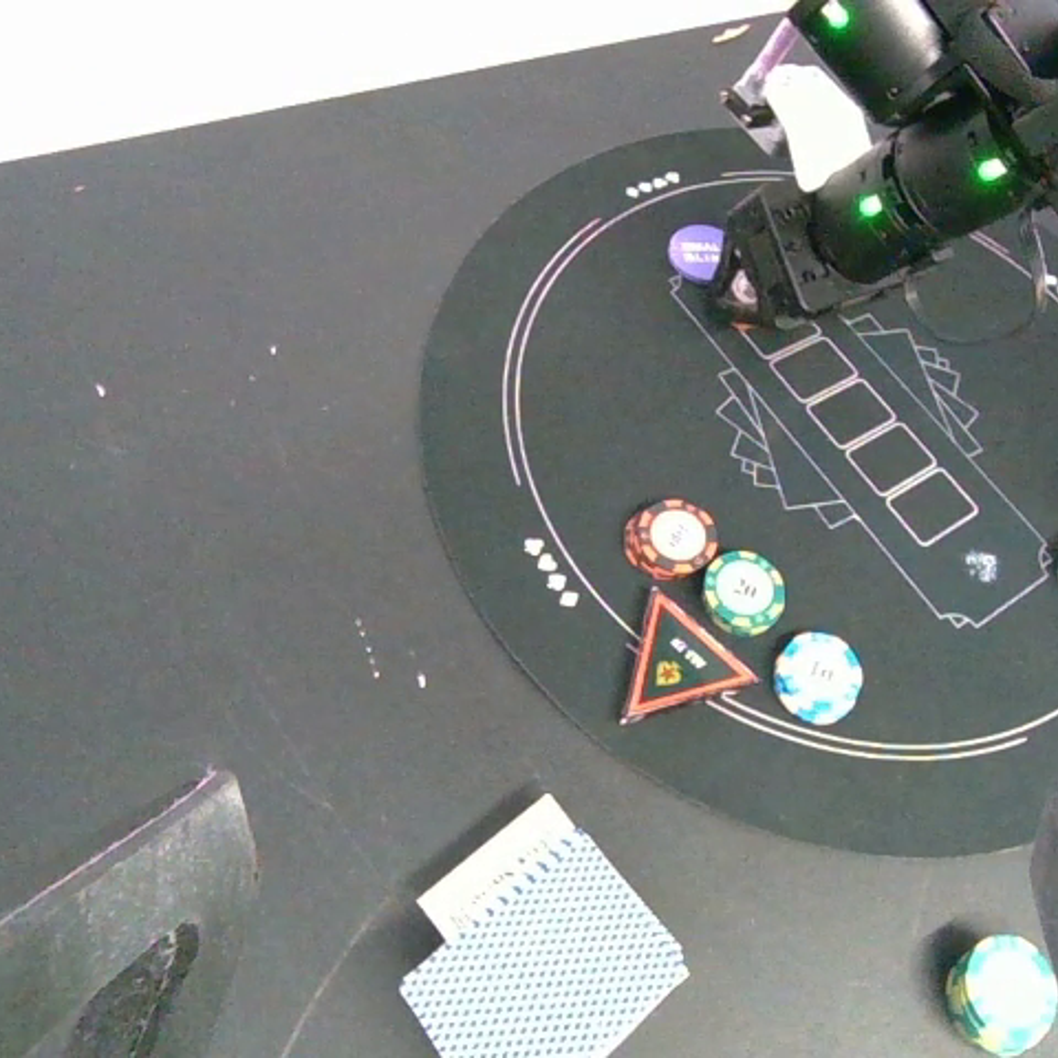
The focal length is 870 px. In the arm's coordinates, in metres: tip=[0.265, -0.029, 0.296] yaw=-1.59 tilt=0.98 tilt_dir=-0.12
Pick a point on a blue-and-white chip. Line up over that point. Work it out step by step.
Blue-and-white chip: at (818, 677)
Where the gripper would land: (540, 970)
Error right in the picture ≈ 0.124 m
Error up in the picture ≈ 0.128 m
Picture right, in the arm's axes = (cos(yaw), sin(yaw)) = (cos(-1.59), sin(-1.59)) = (-0.019, -1.000)
Picture up, in the arm's axes = (-sin(yaw), cos(yaw)) = (1.000, -0.019)
Move = error right × picture right + error up × picture up = 0.124 × (-0.019, -1.000) + 0.128 × (1.000, -0.019) = (0.126, -0.126) m
New position = tip + move = (0.265, -0.029) + (0.126, -0.126) = (0.391, -0.155) m
Distance to move = √(0.126² + (-0.126)²) = 0.178 m
Lined up already (within 0.02 m)? 0.178 ≥ 0.02, so no
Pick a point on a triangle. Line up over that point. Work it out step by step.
Triangle: at (682, 662)
Where the gripper would land: (540, 970)
Error right in the picture ≈ 0.057 m
Error up in the picture ≈ 0.132 m
Picture right, in the arm's axes = (cos(yaw), sin(yaw)) = (cos(-1.59), sin(-1.59)) = (-0.019, -1.000)
Picture up, in the arm's axes = (-sin(yaw), cos(yaw)) = (1.000, -0.019)
Move = error right × picture right + error up × picture up = 0.057 × (-0.019, -1.000) + 0.132 × (1.000, -0.019) = (0.131, -0.060) m
New position = tip + move = (0.265, -0.029) + (0.131, -0.060) = (0.396, -0.089) m
Distance to move = √(0.131² + (-0.060)²) = 0.144 m
Lined up already (within 0.02 m)? 0.144 ≥ 0.02, so no
